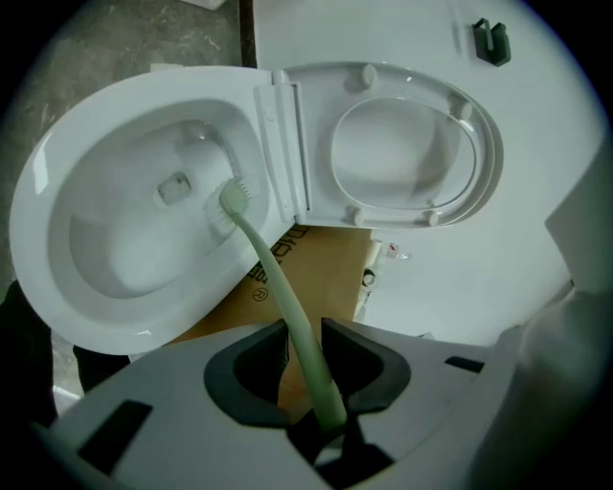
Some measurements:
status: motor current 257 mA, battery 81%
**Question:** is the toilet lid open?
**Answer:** yes, it's open

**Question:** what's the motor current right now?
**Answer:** the motor current is 257 mA.

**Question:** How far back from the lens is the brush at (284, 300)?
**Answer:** 10.2 cm.

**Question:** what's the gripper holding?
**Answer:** a pale green toilet brush

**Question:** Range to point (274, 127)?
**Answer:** 24.3 cm.

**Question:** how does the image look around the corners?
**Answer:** the corners are dark, like a wide fisheye lens is cutting off the view.

